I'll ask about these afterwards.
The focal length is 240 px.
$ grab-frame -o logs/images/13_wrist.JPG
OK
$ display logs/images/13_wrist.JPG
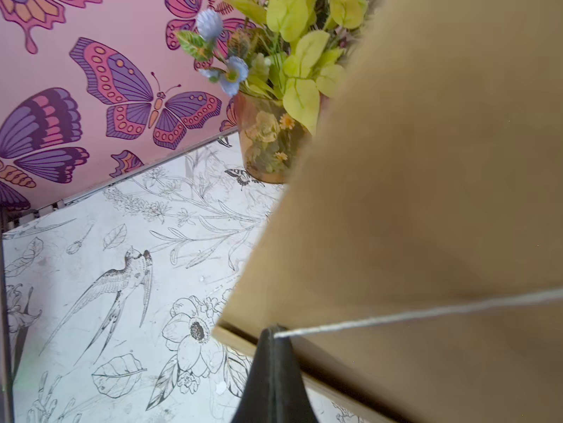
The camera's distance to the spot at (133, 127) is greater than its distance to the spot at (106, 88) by 71 millimeters.
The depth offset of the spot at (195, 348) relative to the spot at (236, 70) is -45 millimeters.
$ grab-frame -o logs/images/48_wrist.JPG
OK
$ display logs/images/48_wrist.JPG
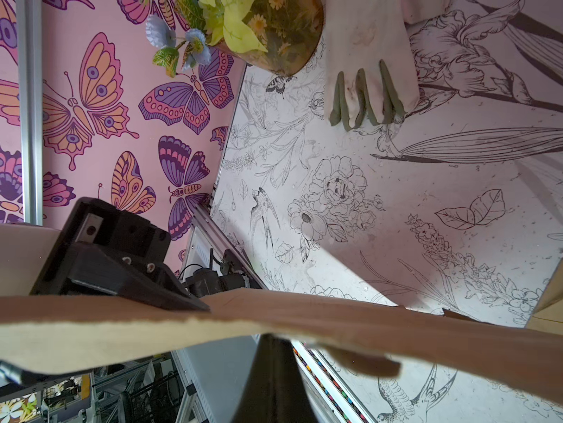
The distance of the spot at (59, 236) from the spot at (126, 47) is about 505 millimeters.
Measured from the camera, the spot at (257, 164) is 556 millimeters away.
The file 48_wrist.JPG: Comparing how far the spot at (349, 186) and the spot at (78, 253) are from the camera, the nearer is the spot at (78, 253).
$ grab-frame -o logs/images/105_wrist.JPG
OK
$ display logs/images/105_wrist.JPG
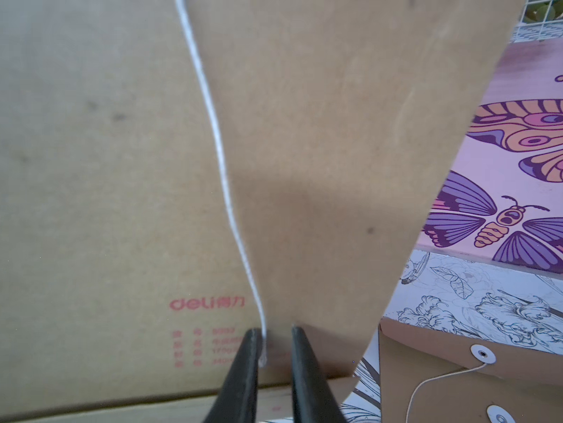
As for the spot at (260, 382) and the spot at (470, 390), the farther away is the spot at (470, 390).
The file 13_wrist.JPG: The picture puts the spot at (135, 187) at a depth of 447 millimeters.
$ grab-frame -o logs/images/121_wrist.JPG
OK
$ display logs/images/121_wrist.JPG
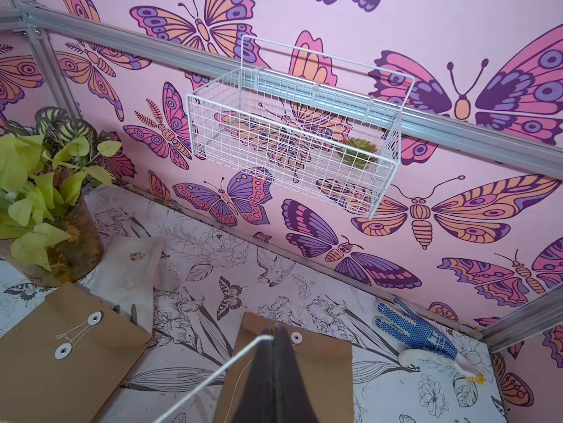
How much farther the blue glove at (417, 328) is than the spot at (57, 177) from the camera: 117 millimeters.
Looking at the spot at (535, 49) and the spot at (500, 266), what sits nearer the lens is the spot at (535, 49).
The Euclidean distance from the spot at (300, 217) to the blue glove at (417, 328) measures 350 millimeters.
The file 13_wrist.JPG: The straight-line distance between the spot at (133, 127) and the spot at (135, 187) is 132 millimeters.
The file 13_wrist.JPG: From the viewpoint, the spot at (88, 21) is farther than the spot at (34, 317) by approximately 58 millimeters.
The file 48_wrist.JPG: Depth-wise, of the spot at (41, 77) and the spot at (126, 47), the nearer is the spot at (41, 77).
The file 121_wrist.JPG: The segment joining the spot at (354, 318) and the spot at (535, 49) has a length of 513 millimeters.
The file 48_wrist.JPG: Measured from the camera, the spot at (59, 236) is 145 millimeters away.
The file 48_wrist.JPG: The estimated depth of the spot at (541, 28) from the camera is 246 millimeters.
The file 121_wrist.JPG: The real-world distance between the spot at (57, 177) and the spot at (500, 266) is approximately 882 millimeters.
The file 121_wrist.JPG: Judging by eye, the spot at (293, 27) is 370 millimeters from the camera.
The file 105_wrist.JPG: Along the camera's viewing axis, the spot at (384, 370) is 312 millimeters out.
